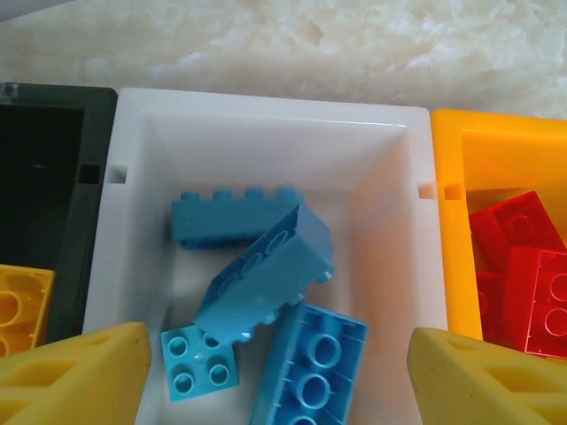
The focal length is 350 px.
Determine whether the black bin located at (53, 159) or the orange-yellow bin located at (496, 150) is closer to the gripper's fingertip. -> The orange-yellow bin.
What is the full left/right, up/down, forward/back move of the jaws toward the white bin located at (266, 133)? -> 0.6cm to the left, 4.0cm up and 7.3cm forward.
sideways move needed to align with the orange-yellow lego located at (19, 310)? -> 9.8cm to the left.
